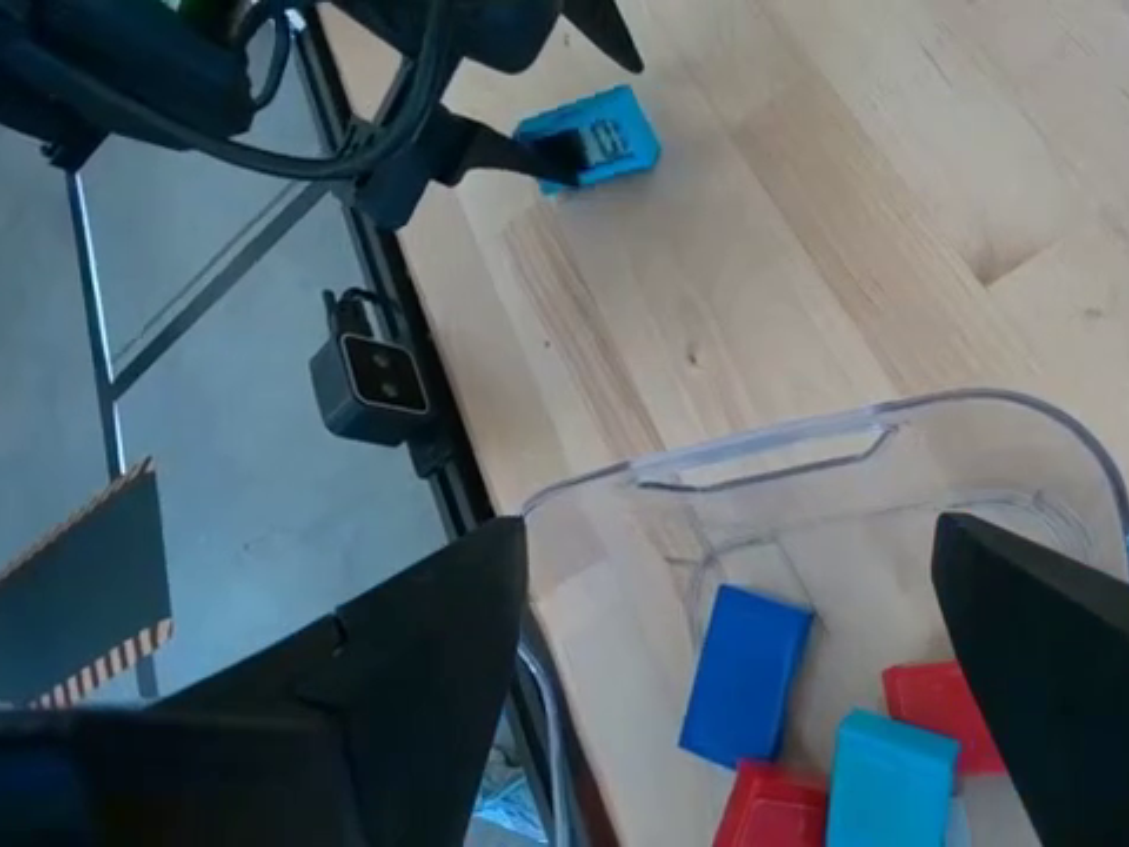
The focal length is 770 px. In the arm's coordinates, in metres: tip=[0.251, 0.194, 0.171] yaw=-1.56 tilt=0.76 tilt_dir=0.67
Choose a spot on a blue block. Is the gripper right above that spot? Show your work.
Blue block: at (756, 631)
Spot straight below the gripper: (963, 570)
Error right in the picture ≈ -0.070 m
Error up in the picture ≈ -0.022 m
Picture right, in the arm's axes = (cos(yaw), sin(yaw)) = (cos(-1.56), sin(-1.56)) = (0.011, -1.000)
Picture up, in the arm's axes = (-sin(yaw), cos(yaw)) = (1.000, 0.011)
Move = error right * picture right + error up * picture up = -0.070 * (0.011, -1.000) + (-0.022) * (1.000, 0.011) = (-0.023, 0.070) m
New position = tip + move = (0.251, 0.194) + (-0.023, 0.070) = (0.228, 0.264) m
Length of the move = sqrt((-0.023)^2 + 0.070^2) = 0.074 m
Lined up (within 0.02 m)? 0.074 >= 0.02, so no
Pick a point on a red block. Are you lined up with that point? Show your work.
Red block: at (777, 801)
Spot straight below the gripper: (963, 570)
Error right in the picture ≈ -0.057 m
Error up in the picture ≈ -0.075 m
Picture right, in the arm's axes = (cos(yaw), sin(yaw)) = (cos(-1.56), sin(-1.56)) = (0.011, -1.000)
Picture up, in the arm's axes = (-sin(yaw), cos(yaw)) = (1.000, 0.011)
Move = error right * picture right + error up * picture up = -0.057 * (0.011, -1.000) + (-0.075) * (1.000, 0.011) = (-0.076, 0.056) m
New position = tip + move = (0.251, 0.194) + (-0.076, 0.056) = (0.175, 0.250) m
Length of the move = sqrt((-0.076)^2 + 0.056^2) = 0.094 m
Lined up (within 0.02 m)? 0.094 >= 0.02, so no
